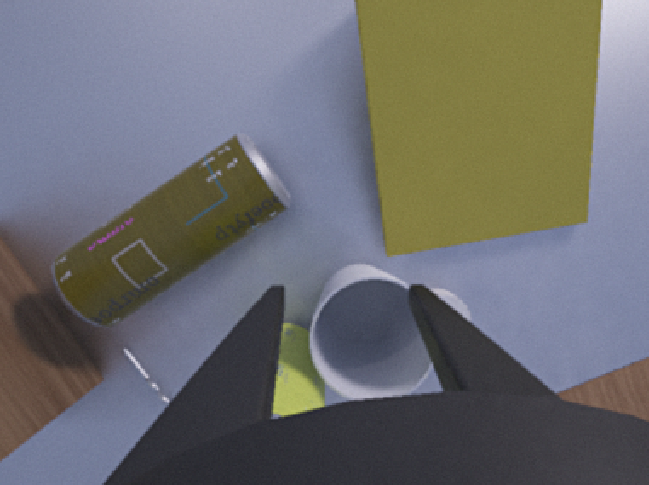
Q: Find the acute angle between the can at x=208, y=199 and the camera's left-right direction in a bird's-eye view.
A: 34 deg
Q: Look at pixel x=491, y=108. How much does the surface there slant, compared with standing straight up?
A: 70 deg
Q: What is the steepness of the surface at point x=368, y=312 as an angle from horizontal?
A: 0 deg
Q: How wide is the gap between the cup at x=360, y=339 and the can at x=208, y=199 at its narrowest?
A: 5.0 centimetres
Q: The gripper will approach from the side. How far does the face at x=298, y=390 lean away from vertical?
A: 0 deg
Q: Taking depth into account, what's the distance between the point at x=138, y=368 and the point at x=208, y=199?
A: 13.3 centimetres
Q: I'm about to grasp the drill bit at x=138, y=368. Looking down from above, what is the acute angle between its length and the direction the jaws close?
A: 52 deg
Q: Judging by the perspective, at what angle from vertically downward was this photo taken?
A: 5 deg
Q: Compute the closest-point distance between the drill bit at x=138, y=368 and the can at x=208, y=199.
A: 2.7 centimetres
